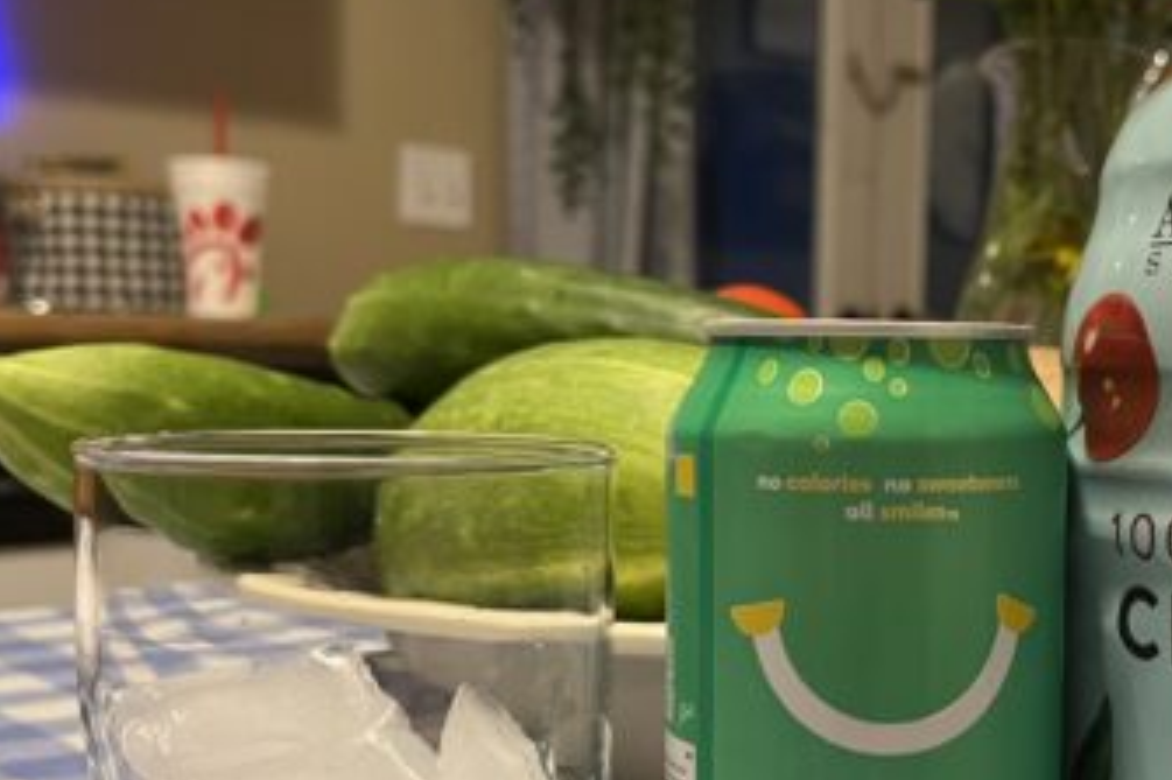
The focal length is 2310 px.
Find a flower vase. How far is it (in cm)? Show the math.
Location: (1047, 173)
Opposite edges: (1009, 320), (1079, 40)
Apparent size = sqrt((1079 - 1009)^2 + (320 - 40)^2) = 289 px
True size ≈ 8.7 cm
Depth = focal length * true size / apparent size = 2310 * 8.7 / 289 = 69.5 cm
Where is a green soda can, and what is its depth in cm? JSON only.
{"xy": [862, 708], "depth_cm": 35.7}
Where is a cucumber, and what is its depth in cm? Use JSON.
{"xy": [173, 400], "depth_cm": 49.2}
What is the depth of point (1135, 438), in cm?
37.5
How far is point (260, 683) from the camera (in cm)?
37.3
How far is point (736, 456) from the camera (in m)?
0.36
